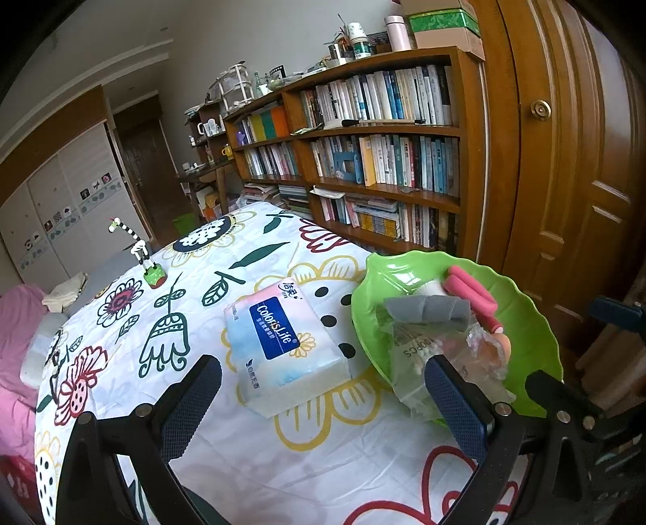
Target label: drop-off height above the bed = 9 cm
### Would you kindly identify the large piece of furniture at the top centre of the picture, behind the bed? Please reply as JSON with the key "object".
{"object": "bookshelf"}

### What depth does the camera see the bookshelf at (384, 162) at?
87.5 centimetres

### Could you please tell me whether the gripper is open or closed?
It is open.

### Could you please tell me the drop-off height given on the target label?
9 cm

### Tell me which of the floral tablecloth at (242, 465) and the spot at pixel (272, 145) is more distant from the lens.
the spot at pixel (272, 145)

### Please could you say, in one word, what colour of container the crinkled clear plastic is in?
Green

